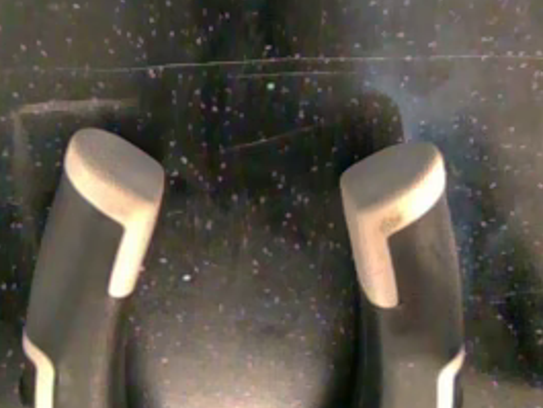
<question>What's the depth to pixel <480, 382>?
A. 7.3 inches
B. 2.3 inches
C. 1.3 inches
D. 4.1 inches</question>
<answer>D</answer>
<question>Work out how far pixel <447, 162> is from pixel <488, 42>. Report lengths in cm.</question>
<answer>1.7 centimeters</answer>
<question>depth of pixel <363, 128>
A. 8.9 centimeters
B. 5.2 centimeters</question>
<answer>A</answer>
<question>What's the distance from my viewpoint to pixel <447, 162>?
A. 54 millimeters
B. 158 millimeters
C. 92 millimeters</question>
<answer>C</answer>
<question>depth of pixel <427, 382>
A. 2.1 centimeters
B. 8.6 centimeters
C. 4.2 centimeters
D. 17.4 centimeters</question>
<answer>B</answer>
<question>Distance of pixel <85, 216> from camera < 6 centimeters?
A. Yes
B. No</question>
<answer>B</answer>
